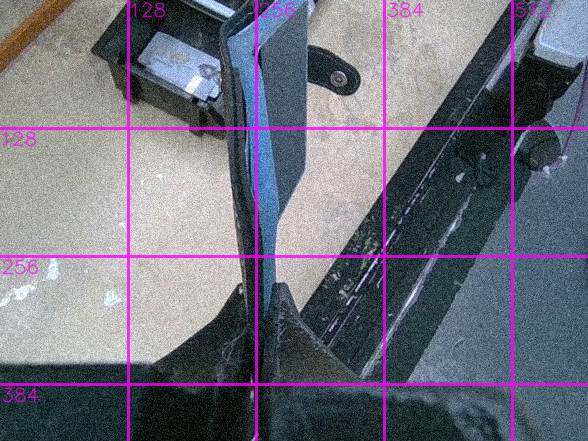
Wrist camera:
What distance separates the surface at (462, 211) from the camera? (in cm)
57 centimeters.

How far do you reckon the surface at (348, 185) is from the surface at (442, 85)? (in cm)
23 centimeters.

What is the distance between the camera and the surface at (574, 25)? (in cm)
44 centimeters.

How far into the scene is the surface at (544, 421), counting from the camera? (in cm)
52 centimeters.

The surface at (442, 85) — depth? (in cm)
63 centimeters.

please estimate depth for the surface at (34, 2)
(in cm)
53 centimeters.

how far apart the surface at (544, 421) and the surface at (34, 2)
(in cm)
82 centimeters.

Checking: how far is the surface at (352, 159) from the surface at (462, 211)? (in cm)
16 centimeters.

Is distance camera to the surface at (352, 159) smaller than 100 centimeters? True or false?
True.

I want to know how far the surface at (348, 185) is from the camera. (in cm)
56 centimeters.

